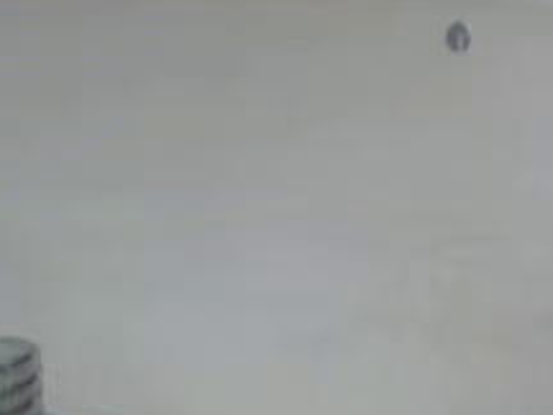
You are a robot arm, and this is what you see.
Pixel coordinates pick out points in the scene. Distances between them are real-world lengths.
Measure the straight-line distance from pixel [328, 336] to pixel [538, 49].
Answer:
~26.4 cm
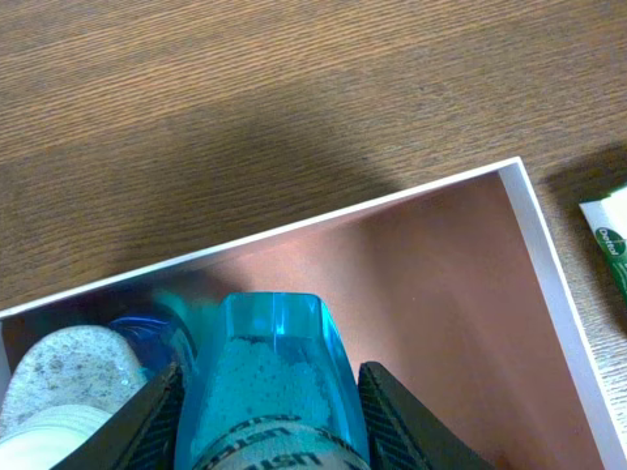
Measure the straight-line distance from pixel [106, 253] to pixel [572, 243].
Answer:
~25.9 cm
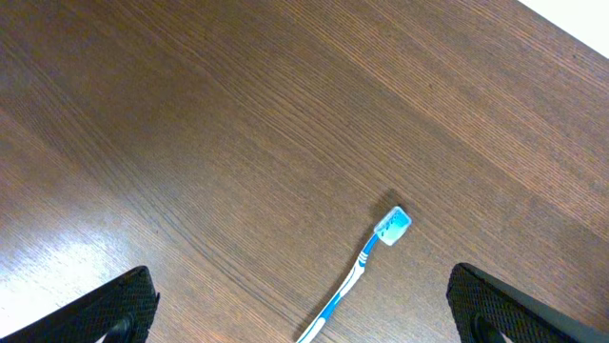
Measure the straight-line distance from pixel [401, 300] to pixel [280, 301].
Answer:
~13.0 cm
